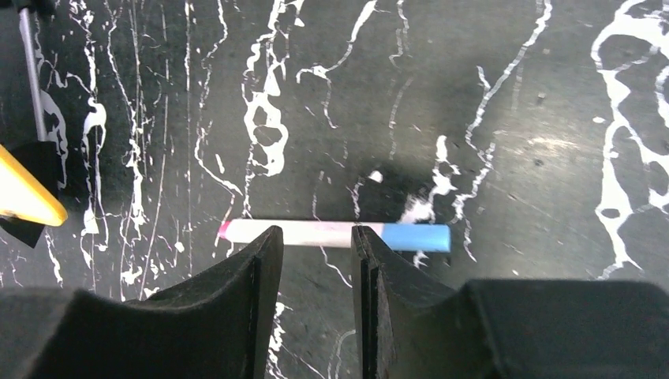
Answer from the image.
### Please report the distance between the lens and point (x=589, y=57).
That's 129 millimeters.

### Tell me the distance between the camera and the capped pen at pixel (x=331, y=234).
Roughly 175 millimeters from the viewpoint.

### Say the depth of the fitted blue cap at pixel (x=414, y=238).
I'd estimate 159 millimeters.

